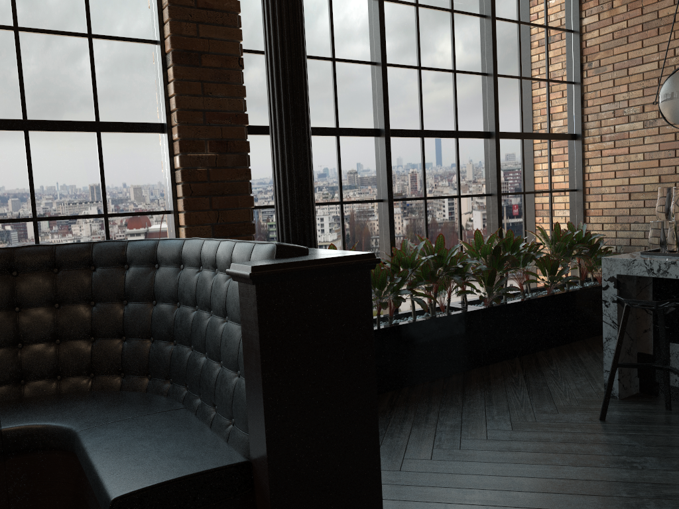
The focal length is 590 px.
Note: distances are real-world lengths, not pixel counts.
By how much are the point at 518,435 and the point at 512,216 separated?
8.94 ft

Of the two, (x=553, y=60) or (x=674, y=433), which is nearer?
(x=674, y=433)

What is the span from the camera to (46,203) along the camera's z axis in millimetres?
3434

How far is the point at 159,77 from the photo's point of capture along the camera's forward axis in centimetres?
374

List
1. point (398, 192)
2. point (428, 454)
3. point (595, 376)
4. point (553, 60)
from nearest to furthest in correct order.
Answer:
point (428, 454) → point (595, 376) → point (398, 192) → point (553, 60)

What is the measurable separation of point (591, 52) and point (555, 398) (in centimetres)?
367

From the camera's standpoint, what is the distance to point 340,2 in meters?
4.43

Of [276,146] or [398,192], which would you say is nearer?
[276,146]

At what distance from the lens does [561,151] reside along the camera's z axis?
19.2 ft

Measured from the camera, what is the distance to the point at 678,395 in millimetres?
3605

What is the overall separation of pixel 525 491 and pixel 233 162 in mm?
2542

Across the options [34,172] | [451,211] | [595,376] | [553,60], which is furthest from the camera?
[553,60]

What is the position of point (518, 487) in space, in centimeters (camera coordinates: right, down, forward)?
(81, 106, 267)

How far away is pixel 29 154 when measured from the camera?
3366 mm

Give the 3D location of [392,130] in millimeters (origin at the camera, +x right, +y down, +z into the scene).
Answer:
(423, -992, 4718)

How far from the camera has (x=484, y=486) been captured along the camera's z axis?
2.70 metres

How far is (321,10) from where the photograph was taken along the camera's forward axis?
14.3 ft

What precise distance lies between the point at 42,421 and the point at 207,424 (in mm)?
719

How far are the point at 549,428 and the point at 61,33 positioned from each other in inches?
142

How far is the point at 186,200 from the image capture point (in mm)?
3664

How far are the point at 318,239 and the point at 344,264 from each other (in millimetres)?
2506

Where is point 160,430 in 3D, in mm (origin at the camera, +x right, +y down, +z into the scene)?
(-676, 666, 2226)

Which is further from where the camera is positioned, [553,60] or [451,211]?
[553,60]
